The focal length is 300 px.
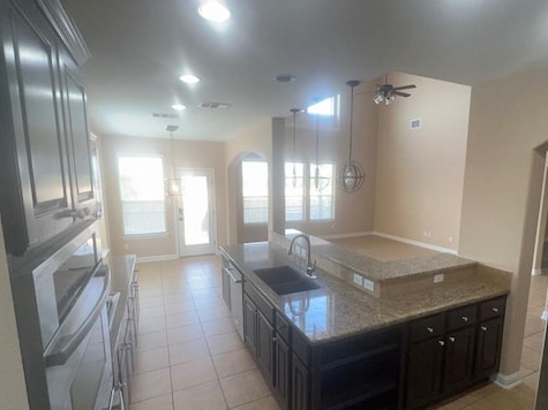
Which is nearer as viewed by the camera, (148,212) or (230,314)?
(230,314)

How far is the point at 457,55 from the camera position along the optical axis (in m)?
2.04

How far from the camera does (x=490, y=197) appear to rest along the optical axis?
8.27 ft

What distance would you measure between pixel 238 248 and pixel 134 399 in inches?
75.7

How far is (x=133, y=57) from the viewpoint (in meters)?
2.29

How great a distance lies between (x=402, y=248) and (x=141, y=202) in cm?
618

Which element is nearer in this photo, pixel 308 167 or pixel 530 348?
pixel 530 348

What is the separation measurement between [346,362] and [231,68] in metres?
2.30

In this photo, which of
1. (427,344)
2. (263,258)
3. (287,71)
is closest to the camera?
(427,344)

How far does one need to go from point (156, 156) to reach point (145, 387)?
4.91m

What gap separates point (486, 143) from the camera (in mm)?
2551

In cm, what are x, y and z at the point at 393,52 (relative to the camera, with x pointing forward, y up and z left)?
(203, 102, -82)

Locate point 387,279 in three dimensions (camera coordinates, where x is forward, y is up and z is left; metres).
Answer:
(2.26, -0.59, -0.89)

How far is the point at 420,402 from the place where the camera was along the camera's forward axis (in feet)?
6.85

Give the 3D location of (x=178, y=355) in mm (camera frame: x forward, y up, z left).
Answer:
(3141, -1578, 981)

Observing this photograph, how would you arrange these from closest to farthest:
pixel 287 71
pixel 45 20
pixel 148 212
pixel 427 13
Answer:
pixel 45 20, pixel 427 13, pixel 287 71, pixel 148 212

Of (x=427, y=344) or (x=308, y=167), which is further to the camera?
(x=308, y=167)

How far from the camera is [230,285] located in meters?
3.53

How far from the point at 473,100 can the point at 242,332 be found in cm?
317

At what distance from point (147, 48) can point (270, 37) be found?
0.85 meters

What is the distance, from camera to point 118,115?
4382mm

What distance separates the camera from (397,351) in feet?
6.52

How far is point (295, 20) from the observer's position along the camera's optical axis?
1.70m
